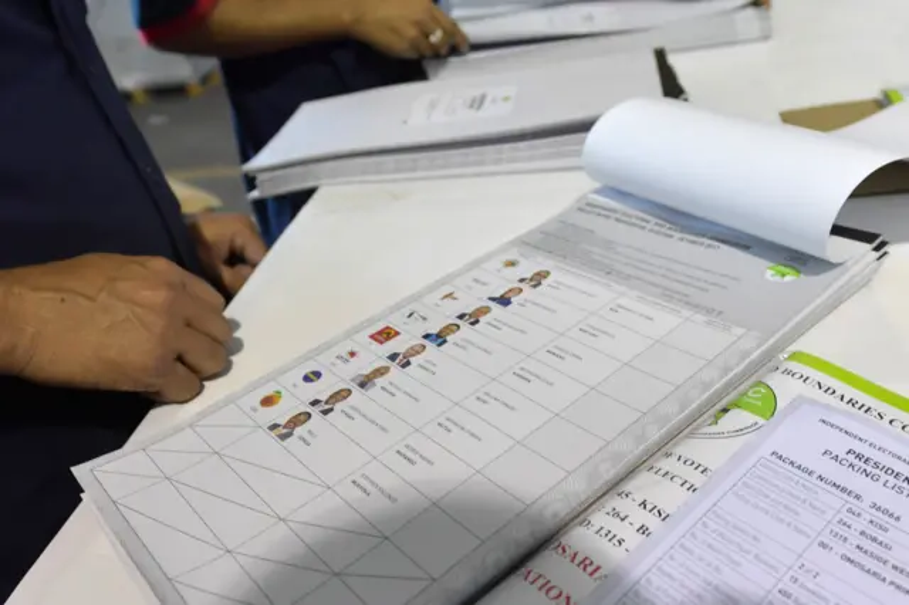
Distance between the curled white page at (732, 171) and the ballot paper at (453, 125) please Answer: Just about 28.8 centimeters.
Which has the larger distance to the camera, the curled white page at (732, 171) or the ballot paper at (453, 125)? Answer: The ballot paper.
